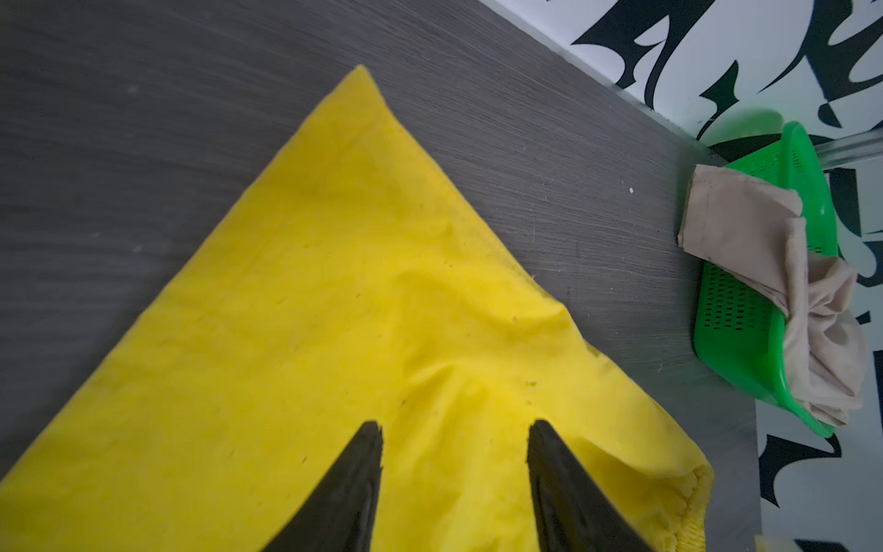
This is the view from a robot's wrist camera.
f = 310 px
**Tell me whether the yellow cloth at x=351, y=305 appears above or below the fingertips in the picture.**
The yellow cloth at x=351, y=305 appears above the fingertips in the picture.

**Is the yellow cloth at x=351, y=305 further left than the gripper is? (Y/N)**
Y.

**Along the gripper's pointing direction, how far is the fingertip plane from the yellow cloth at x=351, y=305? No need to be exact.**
The yellow cloth at x=351, y=305: 10 centimetres.

